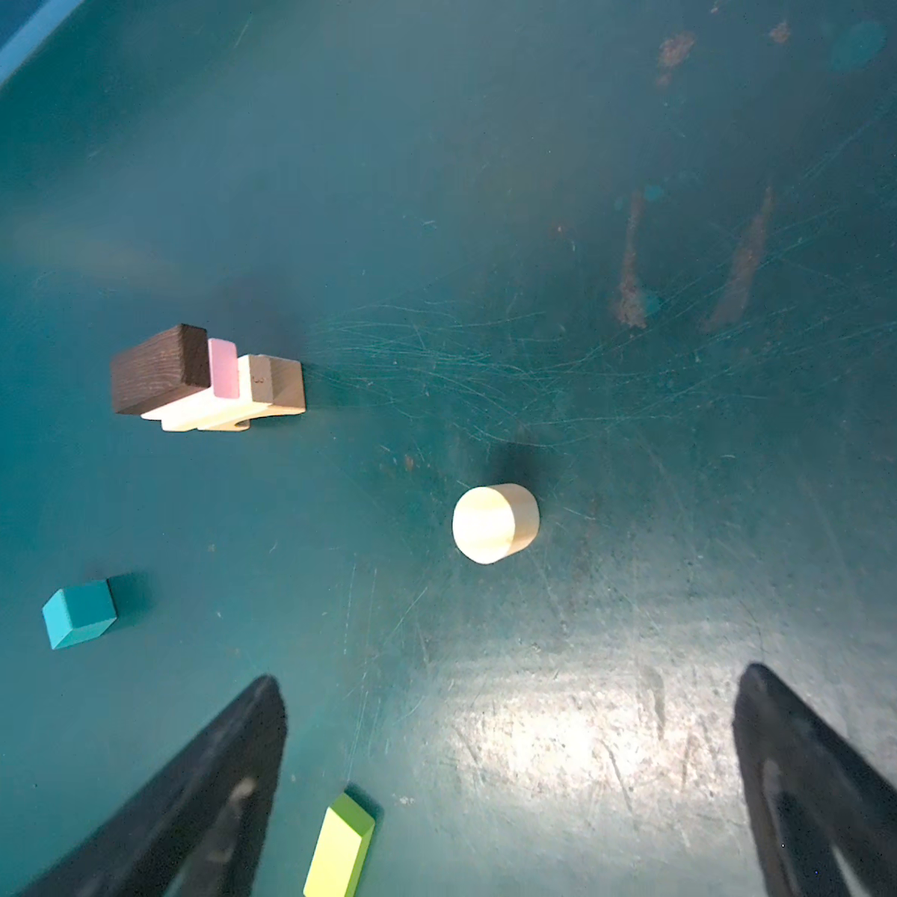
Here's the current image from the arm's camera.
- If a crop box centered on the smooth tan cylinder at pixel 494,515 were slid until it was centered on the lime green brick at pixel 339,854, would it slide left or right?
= left
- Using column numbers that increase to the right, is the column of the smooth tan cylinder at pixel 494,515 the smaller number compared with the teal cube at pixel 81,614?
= no
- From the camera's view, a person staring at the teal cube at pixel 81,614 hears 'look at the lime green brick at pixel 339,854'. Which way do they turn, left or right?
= right
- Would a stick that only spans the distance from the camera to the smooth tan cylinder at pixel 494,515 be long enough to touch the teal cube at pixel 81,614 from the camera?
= no
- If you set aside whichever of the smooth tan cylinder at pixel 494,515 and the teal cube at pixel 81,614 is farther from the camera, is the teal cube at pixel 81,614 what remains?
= no
